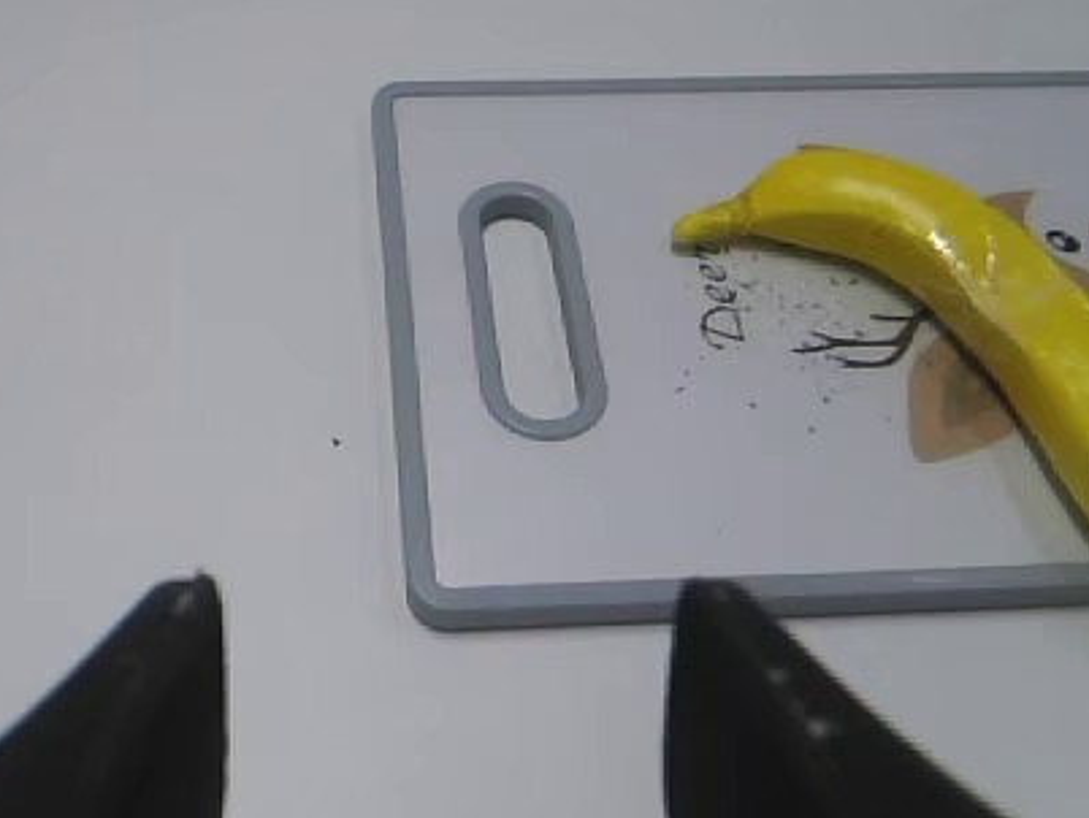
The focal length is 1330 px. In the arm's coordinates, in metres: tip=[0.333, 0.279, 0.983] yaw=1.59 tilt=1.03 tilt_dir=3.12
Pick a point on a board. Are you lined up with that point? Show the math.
Board: at (759, 418)
Going straight down, the gripper lands: below the picture
Error right in the picture ≈ 0.116 m
Error up in the picture ≈ 0.187 m
Picture right, in the arm's axes = (cos(yaw), sin(yaw)) = (cos(1.59), sin(1.59)) = (-0.019, 1.000)
Picture up, in the arm's axes = (-sin(yaw), cos(yaw)) = (-1.000, -0.019)
Move = error right × picture right + error up × picture up = 0.116 × (-0.019, 1.000) + 0.187 × (-1.000, -0.019) = (-0.189, 0.112) m
Goal = tip + move = (0.333, 0.279) + (-0.189, 0.112) = (0.144, 0.391) m
Distance to move = √((-0.189)² + 0.112²) = 0.220 m
Lined up (within 0.02 m)? 0.220 ≥ 0.02, so no
